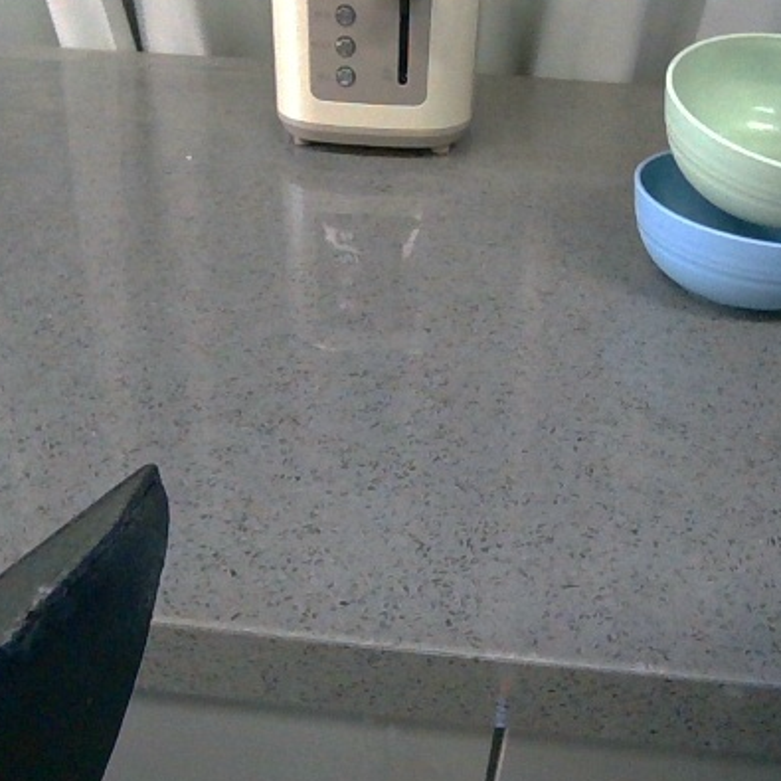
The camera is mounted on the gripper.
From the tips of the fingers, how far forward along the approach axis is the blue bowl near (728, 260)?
roughly 275 mm

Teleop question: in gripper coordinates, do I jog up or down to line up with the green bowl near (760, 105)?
down

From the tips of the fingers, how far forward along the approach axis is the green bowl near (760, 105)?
roughly 386 mm

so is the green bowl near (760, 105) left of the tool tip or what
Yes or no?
no

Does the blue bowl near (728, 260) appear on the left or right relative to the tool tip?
right

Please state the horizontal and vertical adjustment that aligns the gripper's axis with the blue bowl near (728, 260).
right 146 mm, then down 94 mm

